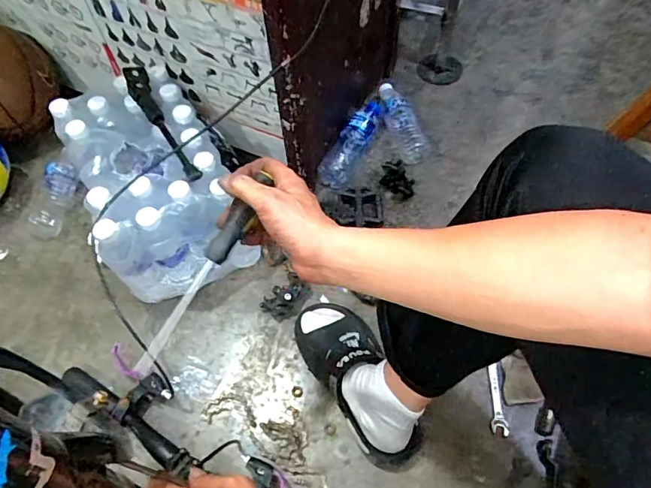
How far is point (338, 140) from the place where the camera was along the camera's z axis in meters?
0.984

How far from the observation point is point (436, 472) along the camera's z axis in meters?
0.692

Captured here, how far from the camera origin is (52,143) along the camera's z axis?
1015 millimetres

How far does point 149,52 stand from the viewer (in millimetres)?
867

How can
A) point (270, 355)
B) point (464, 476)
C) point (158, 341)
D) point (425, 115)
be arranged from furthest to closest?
point (425, 115), point (270, 355), point (464, 476), point (158, 341)

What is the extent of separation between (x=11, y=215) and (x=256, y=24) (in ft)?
2.187

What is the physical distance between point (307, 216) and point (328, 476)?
1.539 ft

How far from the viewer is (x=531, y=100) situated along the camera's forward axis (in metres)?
1.089

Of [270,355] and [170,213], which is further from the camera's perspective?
[270,355]

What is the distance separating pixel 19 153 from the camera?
100.3 cm

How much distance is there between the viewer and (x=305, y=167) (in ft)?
2.823

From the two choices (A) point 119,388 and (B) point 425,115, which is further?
(B) point 425,115

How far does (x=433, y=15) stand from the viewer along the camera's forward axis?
1.050 m

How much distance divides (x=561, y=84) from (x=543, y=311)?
0.990m

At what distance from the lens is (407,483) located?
2.256 ft

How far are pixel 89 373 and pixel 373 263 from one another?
0.625 meters

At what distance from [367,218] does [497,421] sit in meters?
0.417

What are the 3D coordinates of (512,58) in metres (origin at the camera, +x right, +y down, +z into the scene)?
(0.463, -0.461, 1.146)

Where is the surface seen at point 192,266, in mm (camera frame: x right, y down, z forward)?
(-235, 41, 819)

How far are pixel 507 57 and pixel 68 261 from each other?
1.104 meters

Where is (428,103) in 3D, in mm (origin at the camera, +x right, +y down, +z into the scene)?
(242, -330, 1085)

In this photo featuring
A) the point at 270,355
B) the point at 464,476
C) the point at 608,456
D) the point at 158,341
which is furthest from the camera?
the point at 270,355

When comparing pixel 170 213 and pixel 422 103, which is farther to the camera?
pixel 422 103
